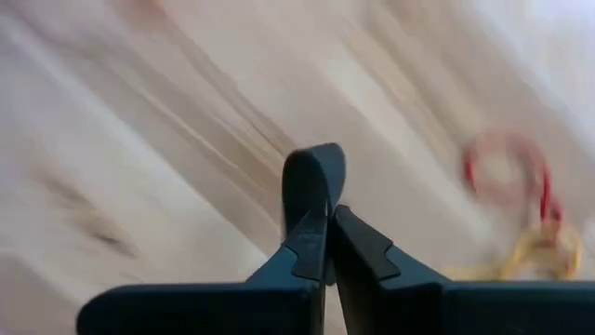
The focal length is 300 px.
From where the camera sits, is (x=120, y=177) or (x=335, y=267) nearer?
(x=335, y=267)

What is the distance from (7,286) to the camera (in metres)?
0.160

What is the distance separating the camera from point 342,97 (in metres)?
0.156

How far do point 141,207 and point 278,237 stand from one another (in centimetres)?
7.4

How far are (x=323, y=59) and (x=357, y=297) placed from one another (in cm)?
11.9

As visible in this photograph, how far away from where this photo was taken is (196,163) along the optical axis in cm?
15.7

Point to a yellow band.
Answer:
(548, 251)

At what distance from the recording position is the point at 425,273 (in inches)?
2.41

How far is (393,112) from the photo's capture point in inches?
6.21

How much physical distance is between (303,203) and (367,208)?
62 millimetres

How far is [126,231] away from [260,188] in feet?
0.245

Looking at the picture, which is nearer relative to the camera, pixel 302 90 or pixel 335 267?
pixel 335 267

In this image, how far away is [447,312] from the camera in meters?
0.035

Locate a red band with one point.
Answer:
(507,172)

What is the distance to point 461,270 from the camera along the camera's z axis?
17.0cm

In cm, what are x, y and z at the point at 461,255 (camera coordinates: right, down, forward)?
(8.9, 4.9, 16.9)

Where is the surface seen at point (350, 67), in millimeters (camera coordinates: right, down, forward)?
(24, -51, 154)

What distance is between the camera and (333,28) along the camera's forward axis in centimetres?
15.2
